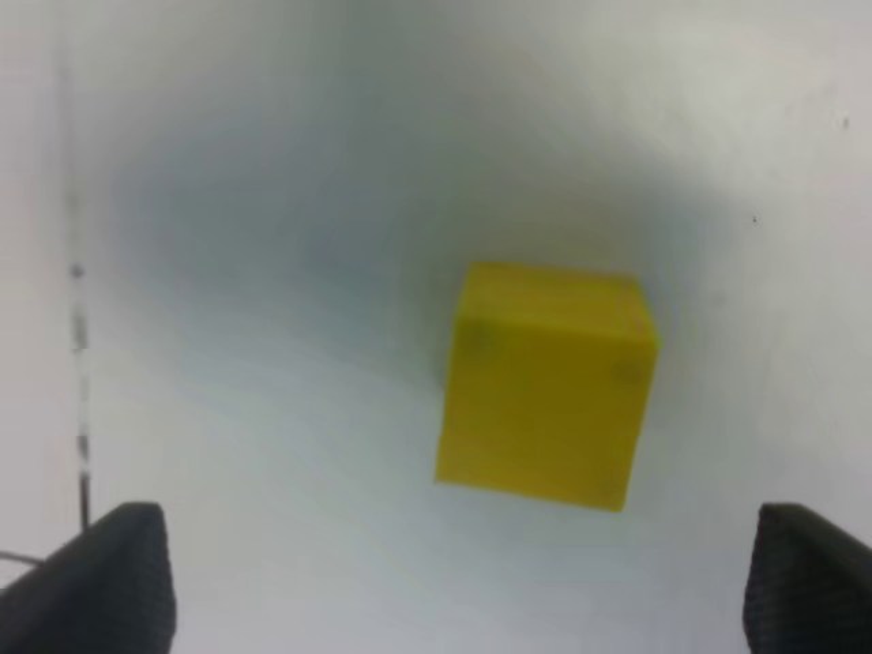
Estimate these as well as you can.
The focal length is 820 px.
tool tip to the yellow cube along axis: 0.049 metres
TCP correction for the yellow cube: 0.019 metres right; 0.009 metres up
